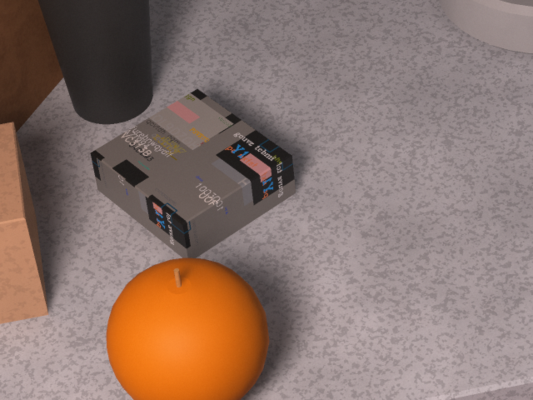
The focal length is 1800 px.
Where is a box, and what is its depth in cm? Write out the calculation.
Position in the image: (193, 174)
Edge pixels: (129, 214), (256, 131)
Apparent size = √((256 - 129)² + (214 - 131)²) = 152 px
Real size ≈ 8.3 cm
Depth = focal length × real size / apparent size = 1800 × 8.3 / 152 = 98.3 cm
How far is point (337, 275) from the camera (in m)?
0.935
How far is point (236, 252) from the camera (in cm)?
95.3
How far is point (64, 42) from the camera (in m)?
0.999
